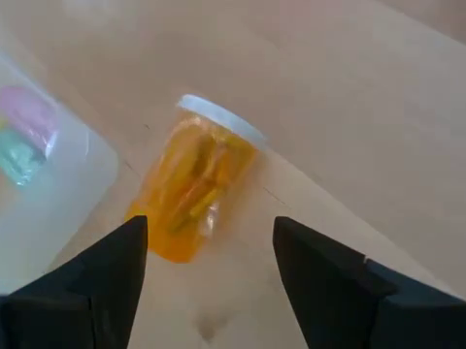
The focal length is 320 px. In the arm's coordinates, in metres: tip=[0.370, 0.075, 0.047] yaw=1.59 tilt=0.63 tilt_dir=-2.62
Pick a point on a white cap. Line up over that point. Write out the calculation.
White cap: pixel (220, 119)
Going straight down, the gripper lands at: (244, 230)
Offset right in the picture ≈ -0.002 m
Offset up in the picture ≈ 0.047 m
Picture right, in the arm's axes = (cos(yaw), sin(yaw)) = (cos(1.59), sin(1.59)) = (-0.019, 1.000)
Picture up, in the arm's axes = (-sin(yaw), cos(yaw)) = (-1.000, -0.019)
Move = offset right · picture right + offset up · picture up = -0.002 · (-0.019, 1.000) + 0.047 · (-1.000, -0.019) = (-0.047, -0.003) m
Goal = tip + move = (0.370, 0.075) + (-0.047, -0.003) = (0.323, 0.072) m
Length of the move = √((-0.047)² + (-0.003)²) = 0.047 m
Lined up already (within 0.02 m)? 0.047 ≥ 0.02, so no
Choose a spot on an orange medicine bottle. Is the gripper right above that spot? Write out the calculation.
Orange medicine bottle: pixel (196, 184)
Going straight down, the gripper lands at: (244, 230)
Offset right in the picture ≈ -0.013 m
Offset up in the picture ≈ 0.019 m
Picture right, in the arm's axes = (cos(yaw), sin(yaw)) = (cos(1.59), sin(1.59)) = (-0.019, 1.000)
Picture up, in the arm's axes = (-sin(yaw), cos(yaw)) = (-1.000, -0.019)
Move = offset right · picture right + offset up · picture up = -0.013 · (-0.019, 1.000) + 0.019 · (-1.000, -0.019) = (-0.019, -0.013) m
Goal = tip + move = (0.370, 0.075) + (-0.019, -0.013) = (0.351, 0.062) m
Length of the move = √((-0.019)² + (-0.013)²) = 0.023 m
Lined up (within 0.02 m)? 0.023 ≥ 0.02, so no
